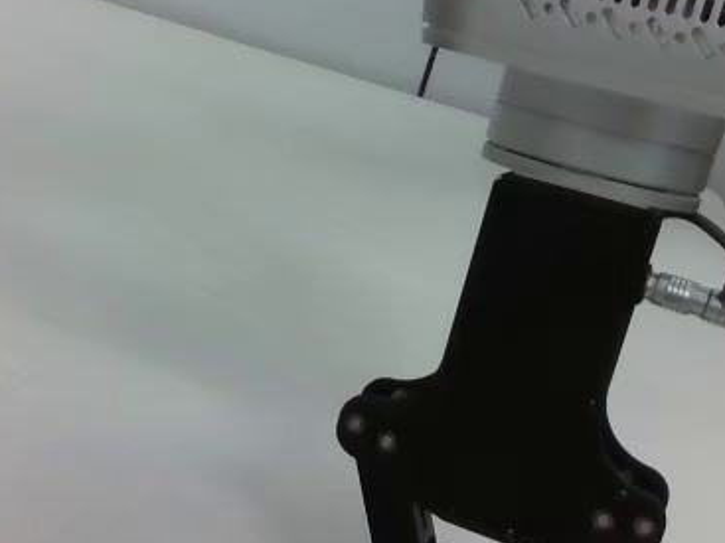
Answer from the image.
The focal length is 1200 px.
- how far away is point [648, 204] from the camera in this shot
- The depth is 27 cm.
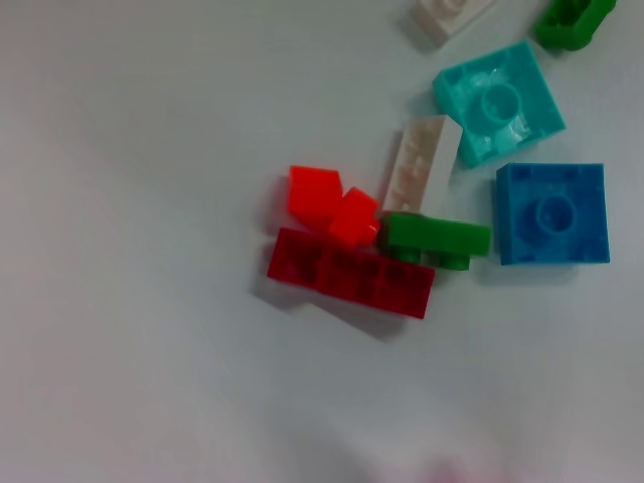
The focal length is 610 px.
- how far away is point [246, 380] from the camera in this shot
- The depth is 18 cm.
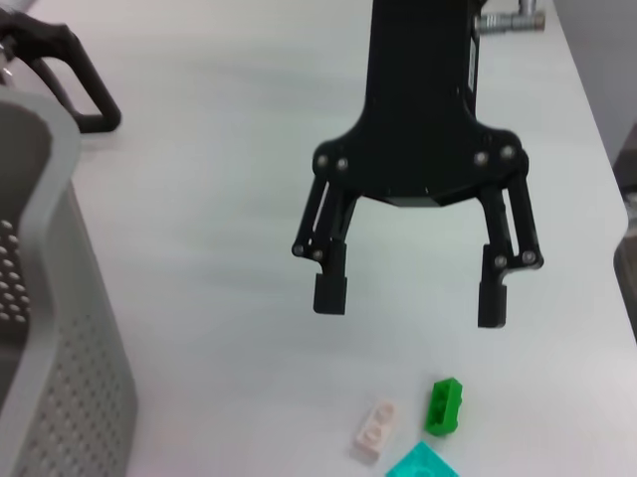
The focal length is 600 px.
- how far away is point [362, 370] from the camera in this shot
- The depth is 38 cm.
